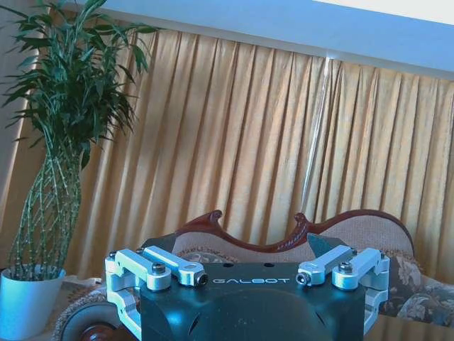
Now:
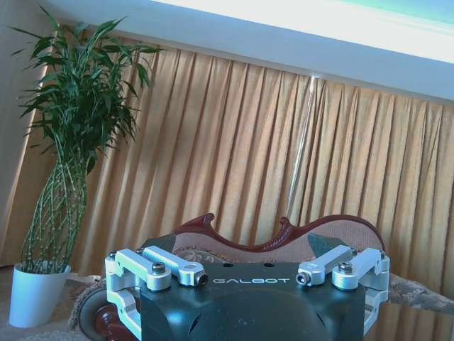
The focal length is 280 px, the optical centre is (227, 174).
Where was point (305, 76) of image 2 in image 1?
[319, 57]
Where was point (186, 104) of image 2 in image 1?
[189, 92]
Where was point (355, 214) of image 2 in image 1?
[377, 208]
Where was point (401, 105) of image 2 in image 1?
[427, 87]
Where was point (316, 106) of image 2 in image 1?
[331, 91]
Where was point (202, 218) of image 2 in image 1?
[208, 215]
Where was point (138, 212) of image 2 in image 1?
[140, 209]
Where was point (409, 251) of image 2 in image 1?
[437, 247]
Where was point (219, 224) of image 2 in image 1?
[227, 221]
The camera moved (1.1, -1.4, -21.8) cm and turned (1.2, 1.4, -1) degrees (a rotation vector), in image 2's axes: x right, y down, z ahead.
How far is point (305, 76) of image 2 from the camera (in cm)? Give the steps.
Match in image 1: (319, 57)
Lens distortion: small
Without the rotation = (319, 57) rotated by (-1.2, -1.4, 1) degrees = (313, 66)
Disparity in y = 66 - 76 = -10 px
Pixels from centre = 66 - 174 = -108 px
Depth = (focal length * move down - pixels from centre * move ahead) / disparity = (280 * (-1.4) - (-108) * (-21.8)) / (-10) = (-392 - 2354.4) / (-10) = -2746.4 / (-10) = 274.6 cm
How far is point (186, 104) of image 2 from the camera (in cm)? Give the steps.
Match in image 1: (189, 92)
Lens distortion: small
Without the rotation = (189, 92) rotated by (-1.2, -1.4, 1) degrees = (184, 97)
Disparity in y = 97 - 104 = -7 px, too small to triangulate
Depth: about 269.7 cm
